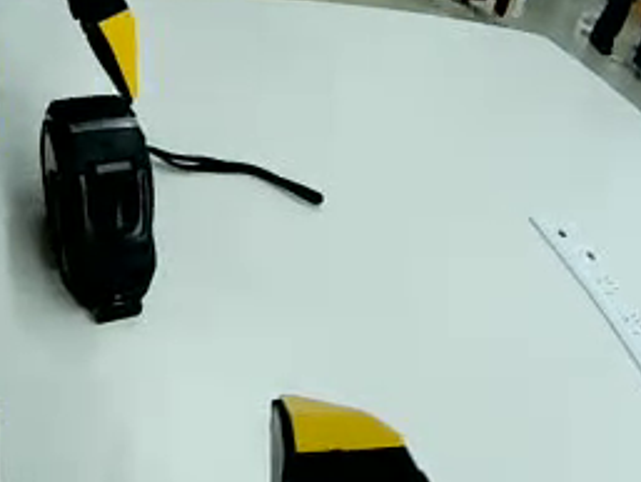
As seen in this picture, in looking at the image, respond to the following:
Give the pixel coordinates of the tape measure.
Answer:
(96, 203)

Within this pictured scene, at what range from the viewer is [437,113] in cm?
52.6

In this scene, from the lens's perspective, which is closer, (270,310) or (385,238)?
(270,310)

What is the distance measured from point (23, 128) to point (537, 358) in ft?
1.251

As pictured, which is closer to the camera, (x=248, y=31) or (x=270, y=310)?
(x=270, y=310)

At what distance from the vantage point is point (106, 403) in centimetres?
21.0

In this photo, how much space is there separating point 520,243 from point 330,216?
0.540ft

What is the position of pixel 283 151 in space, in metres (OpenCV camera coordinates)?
(-0.028, -0.067, 0.391)

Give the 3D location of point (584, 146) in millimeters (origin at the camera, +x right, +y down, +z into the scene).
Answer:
(348, -99, 610)

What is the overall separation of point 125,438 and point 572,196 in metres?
0.463

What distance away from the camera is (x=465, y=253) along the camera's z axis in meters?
0.372

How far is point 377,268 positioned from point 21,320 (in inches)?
8.23

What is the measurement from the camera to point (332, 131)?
0.434 meters

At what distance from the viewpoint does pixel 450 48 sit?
705 millimetres

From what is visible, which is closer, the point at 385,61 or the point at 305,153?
the point at 305,153

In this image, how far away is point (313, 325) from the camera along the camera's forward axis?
0.283 metres

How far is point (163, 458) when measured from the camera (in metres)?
0.203

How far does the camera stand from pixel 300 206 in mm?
352
